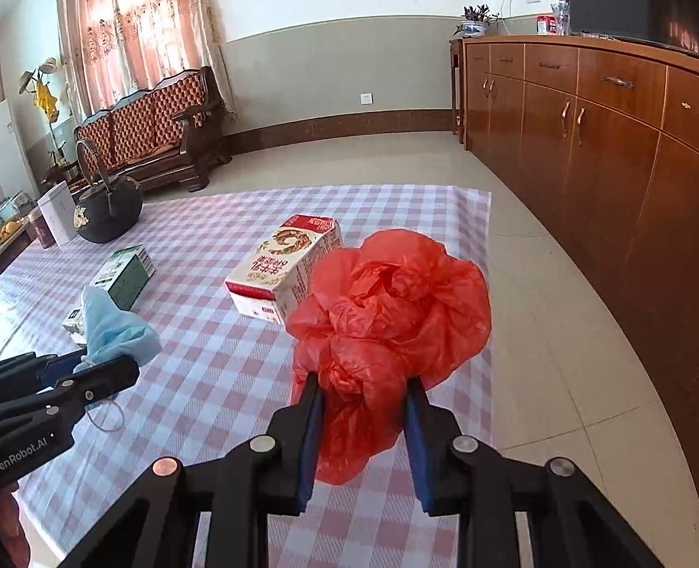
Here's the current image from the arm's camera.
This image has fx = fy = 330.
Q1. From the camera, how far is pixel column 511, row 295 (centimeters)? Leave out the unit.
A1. 88.0

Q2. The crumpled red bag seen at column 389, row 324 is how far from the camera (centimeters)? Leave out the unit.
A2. 10.3

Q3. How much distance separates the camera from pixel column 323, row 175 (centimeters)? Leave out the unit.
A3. 176.6

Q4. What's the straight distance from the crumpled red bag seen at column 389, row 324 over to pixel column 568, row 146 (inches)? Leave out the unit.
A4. 45.1

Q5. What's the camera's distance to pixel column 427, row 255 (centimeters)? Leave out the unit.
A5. 11.1

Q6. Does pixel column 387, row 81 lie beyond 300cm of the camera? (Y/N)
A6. N.

